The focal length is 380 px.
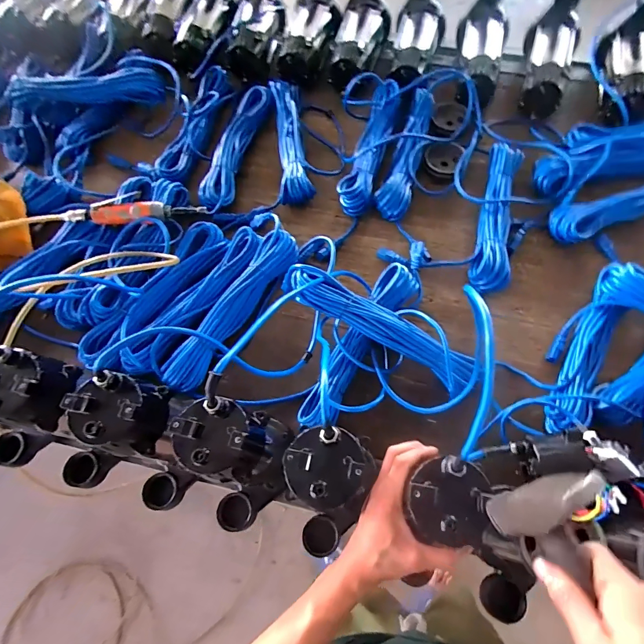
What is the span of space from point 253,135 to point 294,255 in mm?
359

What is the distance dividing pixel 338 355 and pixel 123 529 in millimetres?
1153

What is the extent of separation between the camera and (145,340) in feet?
2.220

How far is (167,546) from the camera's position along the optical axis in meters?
1.242

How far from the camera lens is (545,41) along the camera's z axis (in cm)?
91.8

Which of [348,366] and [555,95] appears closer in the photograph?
[348,366]

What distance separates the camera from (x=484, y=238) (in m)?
0.730

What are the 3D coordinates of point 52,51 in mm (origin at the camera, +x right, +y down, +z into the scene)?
(-736, -734, 1153)

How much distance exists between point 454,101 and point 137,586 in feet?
5.742

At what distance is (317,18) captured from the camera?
1.064m

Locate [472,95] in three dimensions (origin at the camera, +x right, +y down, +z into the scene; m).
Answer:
(0.338, -0.498, 0.867)

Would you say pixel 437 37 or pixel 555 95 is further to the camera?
pixel 437 37

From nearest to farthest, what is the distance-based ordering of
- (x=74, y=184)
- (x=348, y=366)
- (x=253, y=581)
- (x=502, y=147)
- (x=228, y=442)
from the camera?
(x=228, y=442), (x=348, y=366), (x=502, y=147), (x=74, y=184), (x=253, y=581)

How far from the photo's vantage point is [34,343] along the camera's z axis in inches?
28.29

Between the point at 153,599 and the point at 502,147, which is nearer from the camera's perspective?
the point at 502,147

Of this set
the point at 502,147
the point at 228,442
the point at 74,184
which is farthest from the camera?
the point at 74,184

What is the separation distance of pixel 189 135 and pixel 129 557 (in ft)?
4.362

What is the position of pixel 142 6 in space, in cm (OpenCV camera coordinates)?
(-48.8, -85.9, 114.7)

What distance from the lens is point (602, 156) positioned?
77.1 cm

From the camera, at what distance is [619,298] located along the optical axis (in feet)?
2.025

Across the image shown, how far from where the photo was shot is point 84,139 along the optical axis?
1006 millimetres

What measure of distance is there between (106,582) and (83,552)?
5.15 inches

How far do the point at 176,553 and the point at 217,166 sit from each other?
3.957ft
